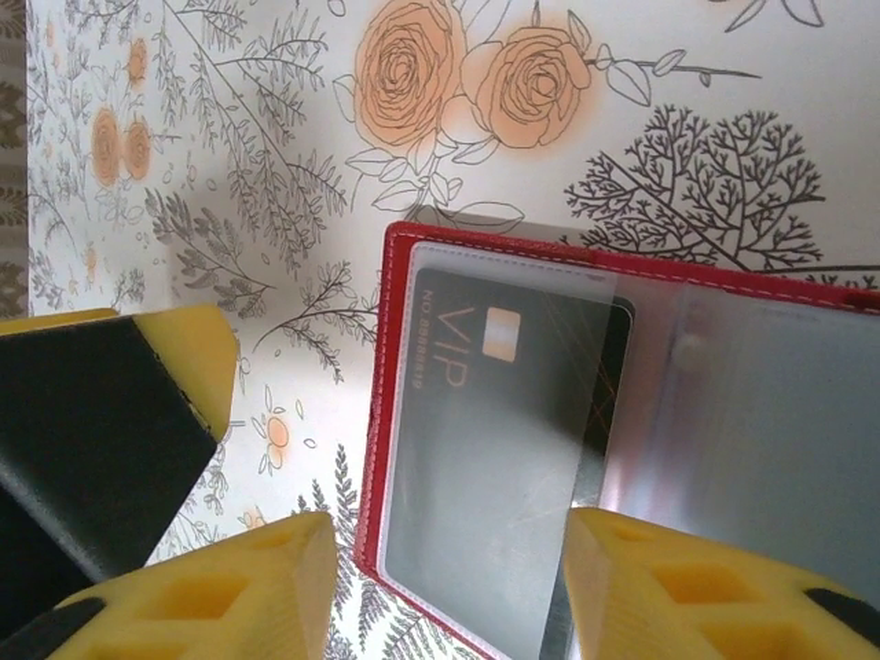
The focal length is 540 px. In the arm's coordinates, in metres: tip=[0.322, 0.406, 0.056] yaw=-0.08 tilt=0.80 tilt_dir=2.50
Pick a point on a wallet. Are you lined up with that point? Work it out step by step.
Wallet: pixel (554, 377)
Where the gripper would land if it went straight down: (554, 480)
Gap right in the image: about 0.001 m
Gap up in the image: about 0.023 m
Image right, in the arm's axes = (cos(yaw), sin(yaw)) = (cos(-0.08), sin(-0.08)) = (0.997, -0.080)
Image up, in the arm's axes = (-sin(yaw), cos(yaw)) = (0.080, 0.997)
Move = gap right * image right + gap up * image up = 0.001 * (0.997, -0.080) + 0.023 * (0.080, 0.997) = (0.003, 0.023) m
New position = tip + move = (0.322, 0.406) + (0.003, 0.023) = (0.325, 0.429) m
Distance to move = sqrt(0.003^2 + 0.023^2) = 0.023 m
Lined up (within 0.02 m)? 0.023 >= 0.02, so no
